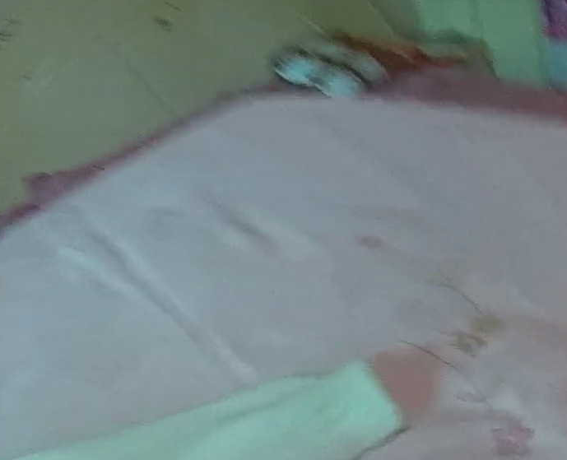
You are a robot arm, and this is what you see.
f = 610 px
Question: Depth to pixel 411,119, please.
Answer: ~0.609 metres

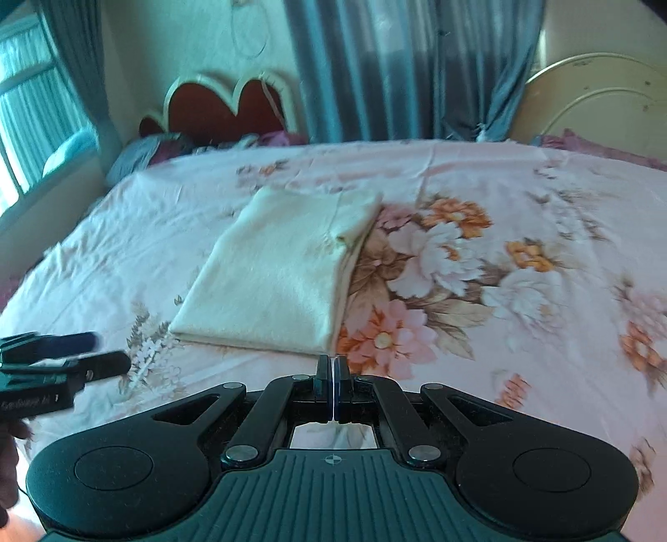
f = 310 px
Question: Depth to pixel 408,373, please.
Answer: ~0.242 metres

